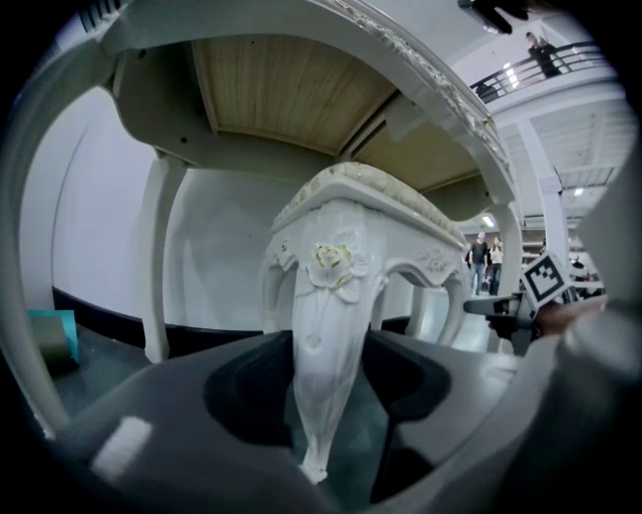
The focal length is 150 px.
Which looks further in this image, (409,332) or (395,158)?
(409,332)

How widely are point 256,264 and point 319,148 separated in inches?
14.06

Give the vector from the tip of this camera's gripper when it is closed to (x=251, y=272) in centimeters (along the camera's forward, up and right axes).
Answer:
(29.2, 0.6, -21.8)

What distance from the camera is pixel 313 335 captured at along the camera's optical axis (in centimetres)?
7.7

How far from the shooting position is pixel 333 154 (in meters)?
0.350

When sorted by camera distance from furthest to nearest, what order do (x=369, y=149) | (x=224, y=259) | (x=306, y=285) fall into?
(x=224, y=259), (x=369, y=149), (x=306, y=285)

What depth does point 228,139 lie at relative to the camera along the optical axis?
0.899 feet

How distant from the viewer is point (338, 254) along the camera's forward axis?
0.272 feet

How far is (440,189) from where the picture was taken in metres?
0.490

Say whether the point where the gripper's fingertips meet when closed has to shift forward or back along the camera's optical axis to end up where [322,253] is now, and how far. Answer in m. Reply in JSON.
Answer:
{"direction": "back", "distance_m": 0.026}

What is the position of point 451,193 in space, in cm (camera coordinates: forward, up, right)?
(45.2, 24.1, 48.3)

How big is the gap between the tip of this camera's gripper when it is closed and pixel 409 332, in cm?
66.4

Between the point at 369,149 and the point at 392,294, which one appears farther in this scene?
the point at 392,294

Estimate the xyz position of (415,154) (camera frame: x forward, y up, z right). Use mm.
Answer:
(305, 259, 229)

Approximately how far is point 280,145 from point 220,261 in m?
0.348

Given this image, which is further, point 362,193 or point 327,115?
point 327,115

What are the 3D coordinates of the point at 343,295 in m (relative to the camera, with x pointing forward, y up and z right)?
(0.080, -0.022, 0.010)

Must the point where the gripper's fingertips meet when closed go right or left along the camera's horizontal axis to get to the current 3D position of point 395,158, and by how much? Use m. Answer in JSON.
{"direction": "right", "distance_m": 0.180}

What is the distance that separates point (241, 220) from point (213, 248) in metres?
0.111

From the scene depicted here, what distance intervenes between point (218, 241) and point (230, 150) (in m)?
0.240

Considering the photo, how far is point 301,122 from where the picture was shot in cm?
25.8

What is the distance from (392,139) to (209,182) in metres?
0.466

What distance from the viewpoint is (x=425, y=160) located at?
0.317 metres

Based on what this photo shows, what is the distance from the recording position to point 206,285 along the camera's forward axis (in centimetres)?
35.3

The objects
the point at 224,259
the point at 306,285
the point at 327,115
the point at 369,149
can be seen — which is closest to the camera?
the point at 306,285

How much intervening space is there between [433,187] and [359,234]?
54.8 centimetres

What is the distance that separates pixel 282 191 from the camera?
42.6 centimetres
